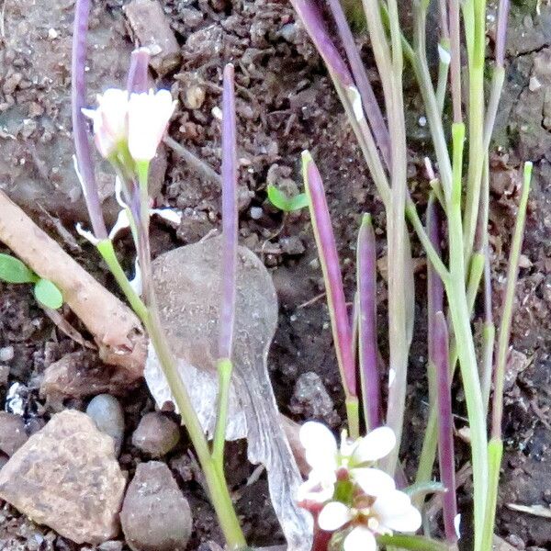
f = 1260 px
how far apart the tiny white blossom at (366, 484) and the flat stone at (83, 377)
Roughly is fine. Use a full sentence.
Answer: The Euclidean distance from the tiny white blossom at (366, 484) to the flat stone at (83, 377) measures 3 centimeters.
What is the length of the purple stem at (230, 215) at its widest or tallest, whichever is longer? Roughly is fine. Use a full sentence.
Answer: The object referred to as the purple stem at (230, 215) is roughly 2 centimeters long.
